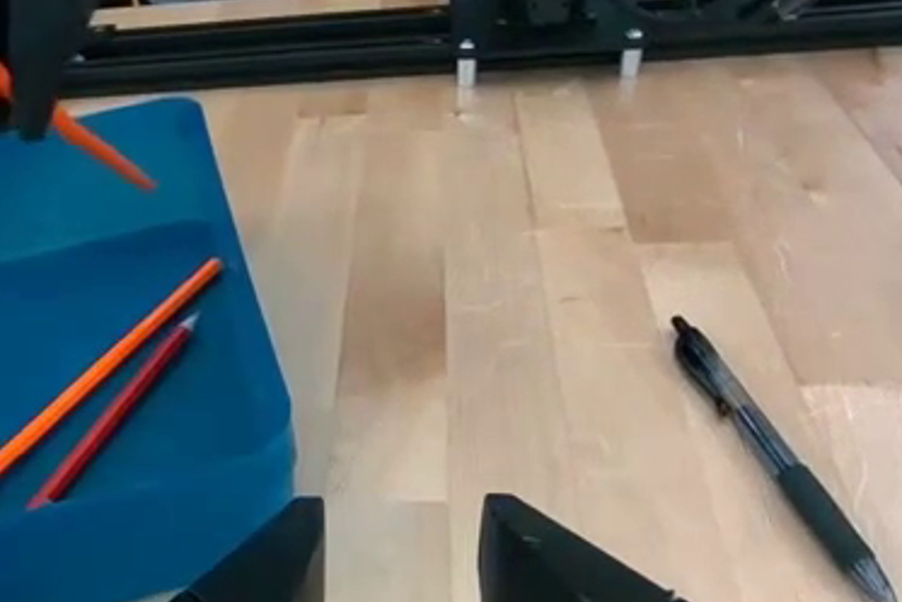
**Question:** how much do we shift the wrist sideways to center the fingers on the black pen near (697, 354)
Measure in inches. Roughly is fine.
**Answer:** About 5 in right.

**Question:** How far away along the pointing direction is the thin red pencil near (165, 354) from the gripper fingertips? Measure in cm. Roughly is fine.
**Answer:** I'd say 24 cm.

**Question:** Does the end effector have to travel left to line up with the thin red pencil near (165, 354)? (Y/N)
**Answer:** Y.

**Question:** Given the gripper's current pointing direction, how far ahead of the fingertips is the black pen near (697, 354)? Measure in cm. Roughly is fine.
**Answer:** I'd say 21 cm.

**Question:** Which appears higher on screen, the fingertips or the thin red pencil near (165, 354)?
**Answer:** In the photo, the thin red pencil near (165, 354) appears higher than the fingertips.

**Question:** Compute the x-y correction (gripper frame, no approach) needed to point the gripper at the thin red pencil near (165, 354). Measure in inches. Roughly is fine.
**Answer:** Go 3 in left and 2 in down.

